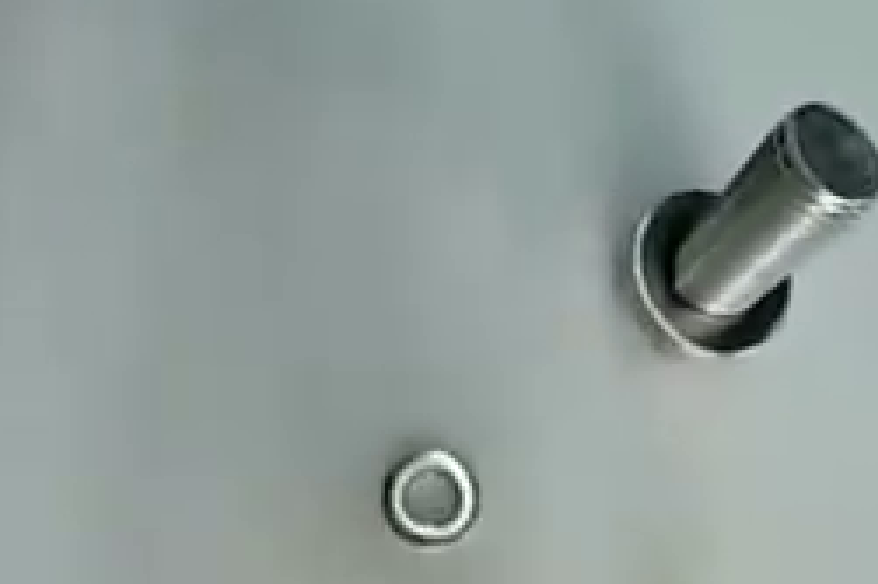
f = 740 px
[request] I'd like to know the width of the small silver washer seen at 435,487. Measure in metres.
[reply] 0.02
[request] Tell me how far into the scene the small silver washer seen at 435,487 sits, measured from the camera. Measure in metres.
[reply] 0.15
